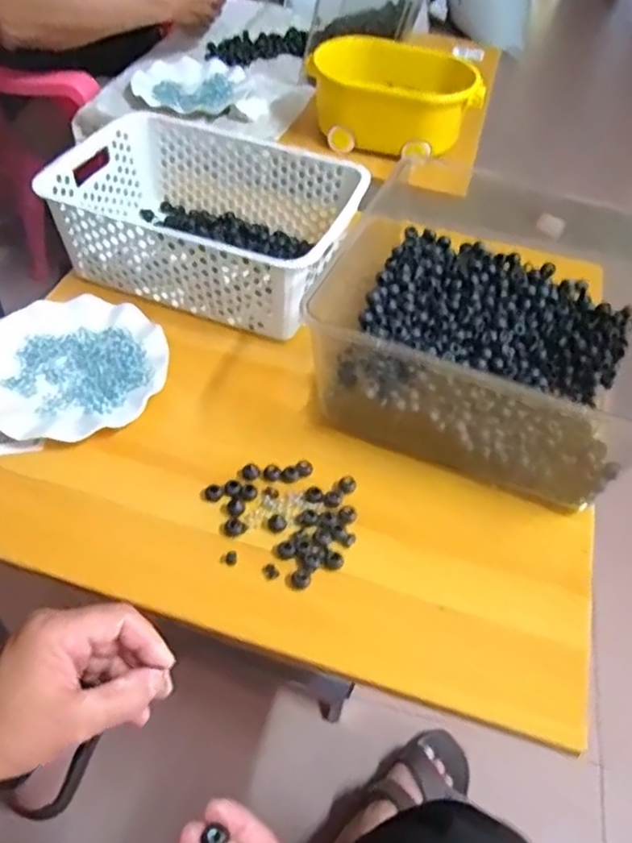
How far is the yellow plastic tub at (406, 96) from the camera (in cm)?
93.7
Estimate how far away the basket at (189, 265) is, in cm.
72.2
